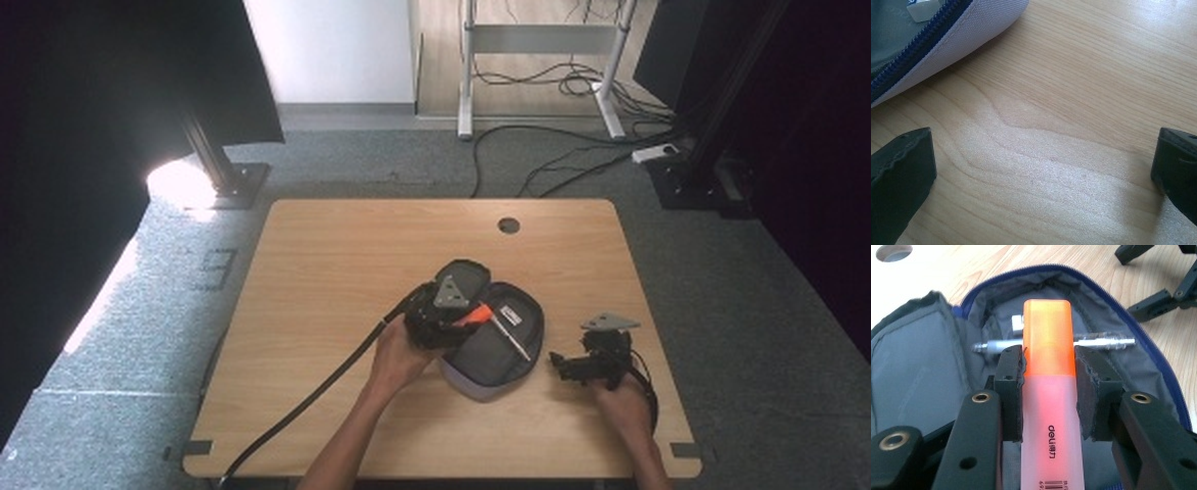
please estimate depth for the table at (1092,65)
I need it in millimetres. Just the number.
124
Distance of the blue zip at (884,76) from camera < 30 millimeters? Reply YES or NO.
NO
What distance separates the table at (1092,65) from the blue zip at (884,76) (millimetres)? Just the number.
99
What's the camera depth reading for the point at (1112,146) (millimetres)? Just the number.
103
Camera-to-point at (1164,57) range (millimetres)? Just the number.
128
